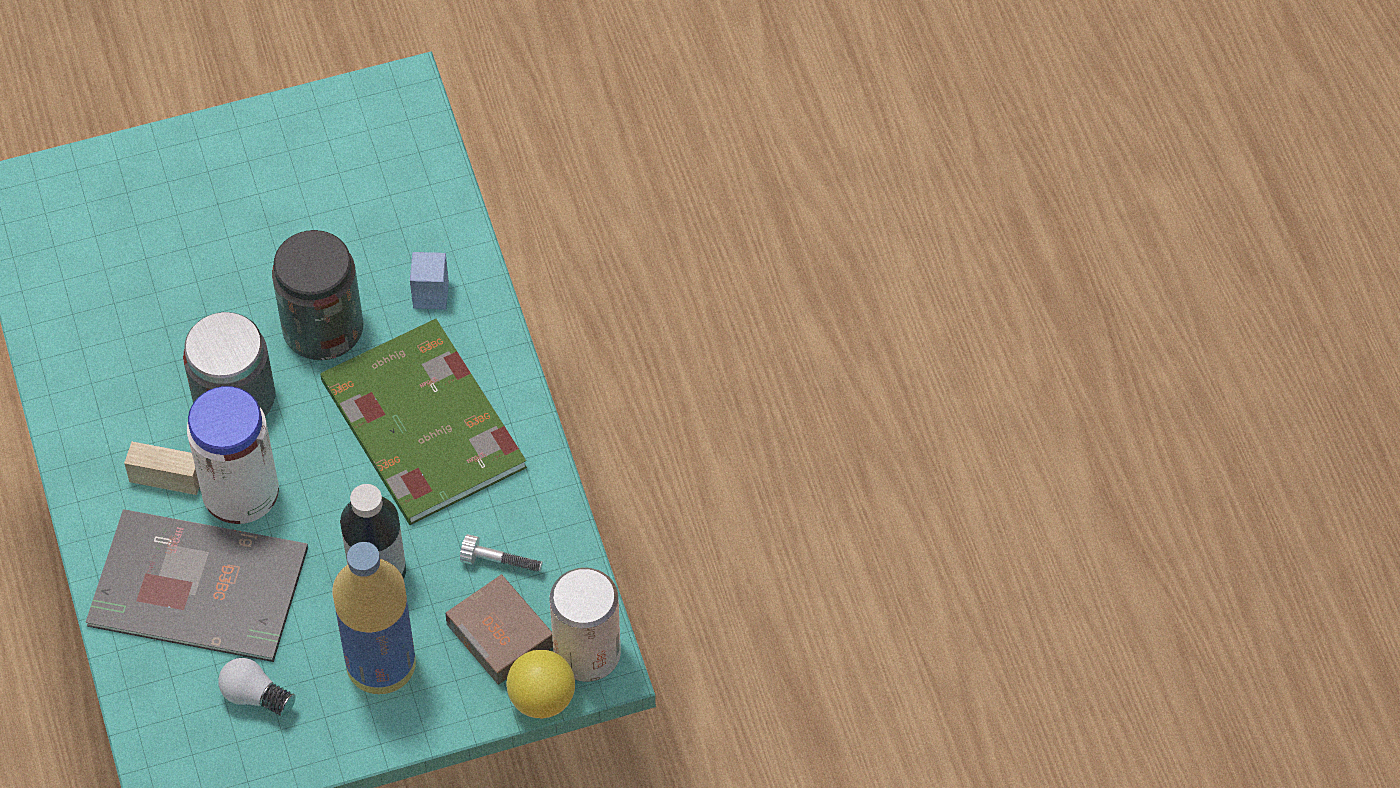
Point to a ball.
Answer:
(540,684)

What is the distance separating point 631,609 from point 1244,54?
114.2cm

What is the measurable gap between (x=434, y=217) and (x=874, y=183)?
3.141ft

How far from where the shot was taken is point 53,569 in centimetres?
440.2

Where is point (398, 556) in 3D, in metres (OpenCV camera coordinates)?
(-0.297, 0.160, 3.610)

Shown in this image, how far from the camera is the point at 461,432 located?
12.230ft

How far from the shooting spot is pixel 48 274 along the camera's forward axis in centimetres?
384.5

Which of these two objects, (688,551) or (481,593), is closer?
(481,593)

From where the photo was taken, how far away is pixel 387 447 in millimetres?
3719

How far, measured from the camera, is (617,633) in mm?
3554

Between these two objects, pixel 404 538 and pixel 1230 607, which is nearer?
pixel 404 538

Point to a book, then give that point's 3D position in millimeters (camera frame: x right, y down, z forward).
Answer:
(197, 585), at (-500, 191, 3643)

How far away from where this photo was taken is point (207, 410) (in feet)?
11.752

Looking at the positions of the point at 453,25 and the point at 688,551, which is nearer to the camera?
the point at 688,551

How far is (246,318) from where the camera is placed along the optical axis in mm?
3692

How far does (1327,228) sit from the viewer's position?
4.655 m

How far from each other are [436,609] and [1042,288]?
4.070 ft

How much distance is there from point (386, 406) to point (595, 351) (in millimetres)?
841

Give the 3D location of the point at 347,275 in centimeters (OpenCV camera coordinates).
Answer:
(-35.6, -12.0, 369.7)
